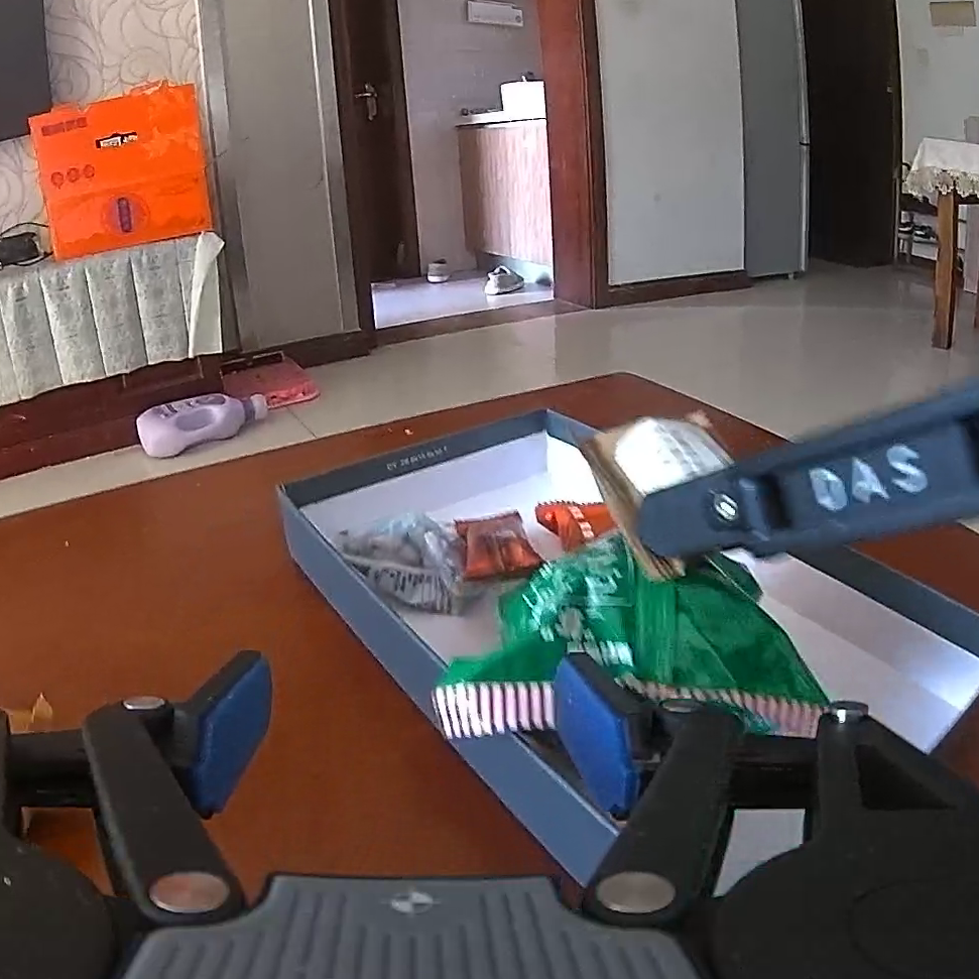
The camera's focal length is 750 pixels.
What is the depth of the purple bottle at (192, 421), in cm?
192.9
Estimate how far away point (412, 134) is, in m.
3.520
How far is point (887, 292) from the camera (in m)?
2.985
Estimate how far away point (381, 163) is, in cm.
354.1
